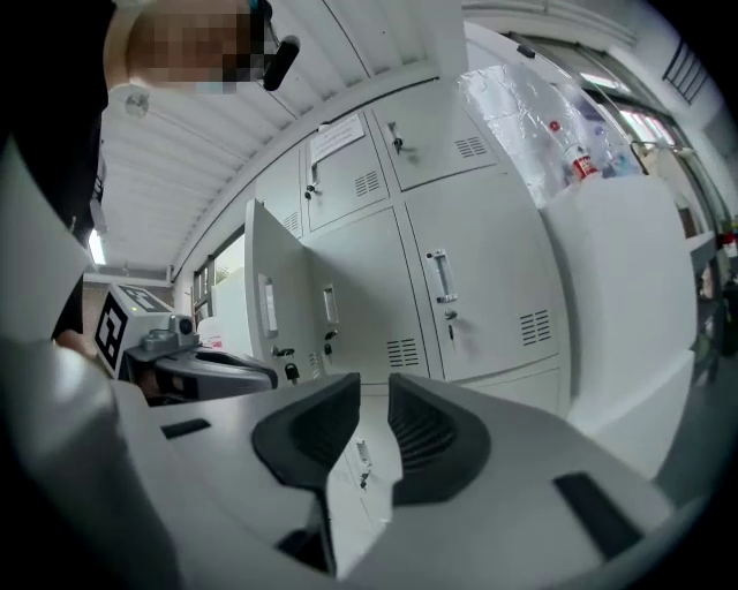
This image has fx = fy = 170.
**Question:** Find out if the surface at 264,271 is farther than 600 millimeters from the camera
**Answer:** no

**Question:** Out of the door at pixel 271,301 and the surface at 462,226, which one is the farther away? Reply in plain English.
**Answer:** The surface at 462,226, by depth.

**Question:** Which one is more in the foreground, the surface at 392,217 or the surface at 461,279? Reply in plain English.
**Answer:** It's the surface at 461,279.

